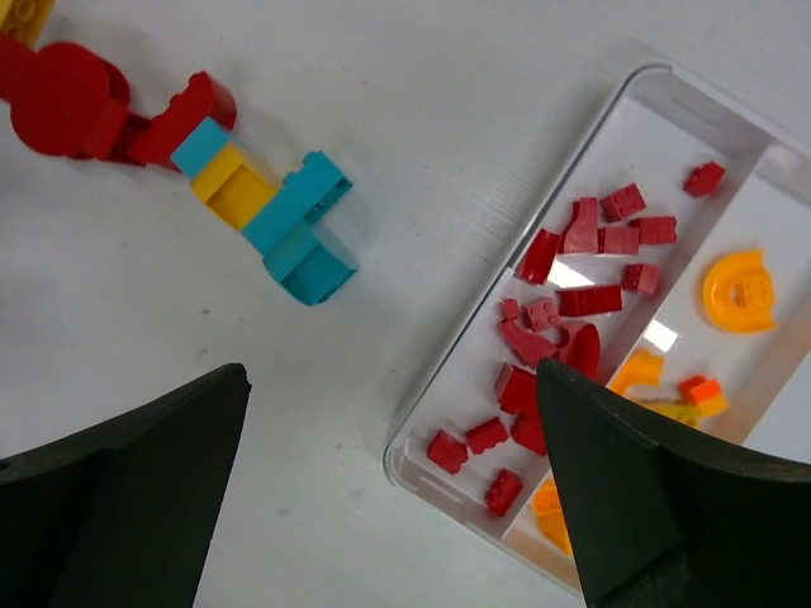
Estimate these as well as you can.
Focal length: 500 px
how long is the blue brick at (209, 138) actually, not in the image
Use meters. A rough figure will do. 0.03 m
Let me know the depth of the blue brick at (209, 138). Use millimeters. 271 mm
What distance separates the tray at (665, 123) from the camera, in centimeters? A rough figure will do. 29 cm
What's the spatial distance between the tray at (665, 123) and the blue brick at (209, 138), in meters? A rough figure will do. 0.26 m
